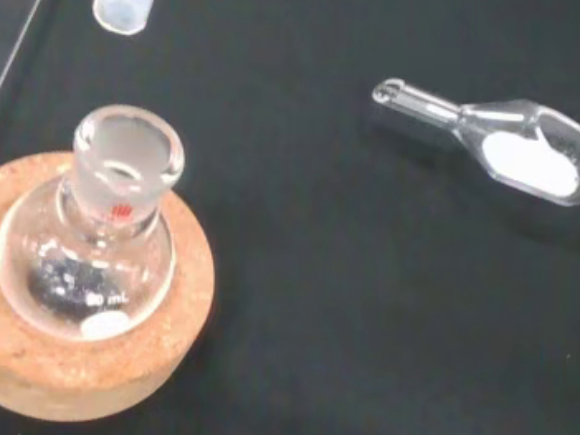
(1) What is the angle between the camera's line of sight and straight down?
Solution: about 35 deg
